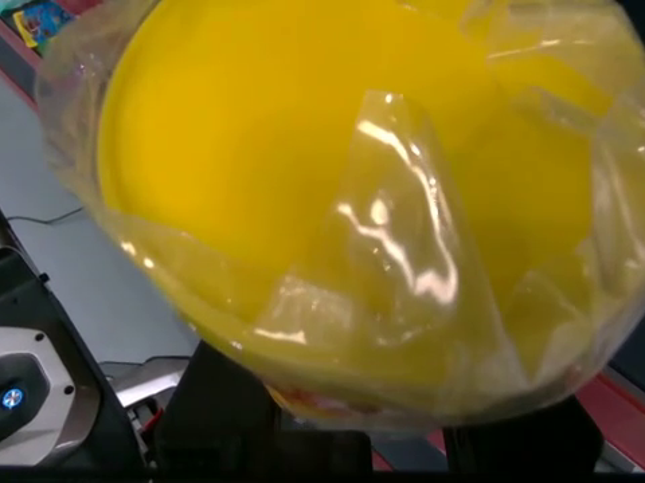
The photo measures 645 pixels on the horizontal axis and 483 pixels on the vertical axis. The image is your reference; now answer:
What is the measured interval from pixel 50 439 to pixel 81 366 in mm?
61

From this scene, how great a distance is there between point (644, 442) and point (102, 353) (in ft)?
4.08

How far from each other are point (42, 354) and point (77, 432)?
7.8cm

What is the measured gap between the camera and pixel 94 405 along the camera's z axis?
369 mm

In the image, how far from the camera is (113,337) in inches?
47.92

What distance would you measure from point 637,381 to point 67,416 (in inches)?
16.23

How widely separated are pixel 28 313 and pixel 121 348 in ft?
2.85

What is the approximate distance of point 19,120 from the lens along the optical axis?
1.59 m

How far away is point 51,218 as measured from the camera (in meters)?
1.40

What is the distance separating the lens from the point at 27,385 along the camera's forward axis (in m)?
0.37

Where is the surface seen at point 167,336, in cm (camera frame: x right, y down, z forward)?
(-42.9, 26.3, 121.3)

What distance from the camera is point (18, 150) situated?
1527mm

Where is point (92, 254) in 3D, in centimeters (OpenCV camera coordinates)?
(-70.4, 4.0, 133.7)

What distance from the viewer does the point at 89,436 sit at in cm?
35.8

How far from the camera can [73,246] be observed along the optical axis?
53.26 inches

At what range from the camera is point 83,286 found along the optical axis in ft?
4.24

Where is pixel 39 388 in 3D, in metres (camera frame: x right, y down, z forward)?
(-0.242, 0.126, 0.372)
